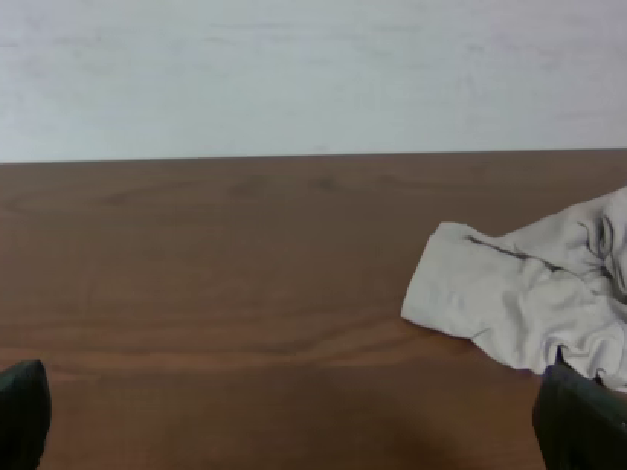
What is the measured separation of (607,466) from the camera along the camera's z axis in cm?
7.8

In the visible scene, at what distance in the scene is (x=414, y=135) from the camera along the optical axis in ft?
2.054

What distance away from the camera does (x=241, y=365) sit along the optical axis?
12.69 inches

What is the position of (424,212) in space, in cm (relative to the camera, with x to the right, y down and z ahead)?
(11.1, -2.3, 50.2)

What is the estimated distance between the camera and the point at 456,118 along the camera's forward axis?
2.038 feet

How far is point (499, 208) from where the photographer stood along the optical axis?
0.512 m

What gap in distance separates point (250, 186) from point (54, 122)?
9.83 inches

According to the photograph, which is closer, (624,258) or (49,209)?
(624,258)

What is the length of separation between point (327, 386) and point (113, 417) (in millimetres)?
127

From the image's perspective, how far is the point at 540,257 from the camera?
0.397m

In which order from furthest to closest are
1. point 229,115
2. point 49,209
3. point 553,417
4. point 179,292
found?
point 229,115 → point 49,209 → point 179,292 → point 553,417

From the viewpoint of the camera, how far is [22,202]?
498 mm

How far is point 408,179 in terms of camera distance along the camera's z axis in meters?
0.568

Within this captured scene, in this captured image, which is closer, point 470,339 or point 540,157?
point 470,339

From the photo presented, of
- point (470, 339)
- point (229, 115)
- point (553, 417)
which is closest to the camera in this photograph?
point (553, 417)

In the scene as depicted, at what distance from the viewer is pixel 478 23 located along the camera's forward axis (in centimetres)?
56.2

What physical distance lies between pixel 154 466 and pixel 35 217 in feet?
1.037

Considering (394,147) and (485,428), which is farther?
(394,147)

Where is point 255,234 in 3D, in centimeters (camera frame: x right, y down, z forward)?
(-5.4, -0.1, 45.9)

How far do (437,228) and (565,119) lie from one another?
29.7 centimetres

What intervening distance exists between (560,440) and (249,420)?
0.224 m

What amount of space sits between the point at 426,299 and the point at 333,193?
201 millimetres

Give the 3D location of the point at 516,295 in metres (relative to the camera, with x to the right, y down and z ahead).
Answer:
(0.148, 0.044, 0.369)
